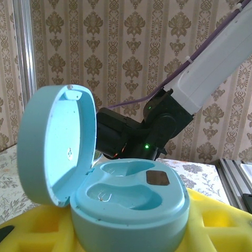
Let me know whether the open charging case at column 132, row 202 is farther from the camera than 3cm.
Yes
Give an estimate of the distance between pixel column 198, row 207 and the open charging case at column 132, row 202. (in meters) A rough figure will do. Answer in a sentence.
Going straight from pixel column 198, row 207 to the open charging case at column 132, row 202 covers 0.02m.
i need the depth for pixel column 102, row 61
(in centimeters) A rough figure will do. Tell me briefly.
Pixel column 102, row 61 sits 71cm from the camera.
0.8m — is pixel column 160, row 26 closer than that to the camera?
Yes
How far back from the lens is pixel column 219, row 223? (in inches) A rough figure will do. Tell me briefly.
Measured from the camera, pixel column 219, row 223 is 3in away.
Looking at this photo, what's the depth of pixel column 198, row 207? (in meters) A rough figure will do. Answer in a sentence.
Seen from the camera, pixel column 198, row 207 lies at a depth of 0.07m.
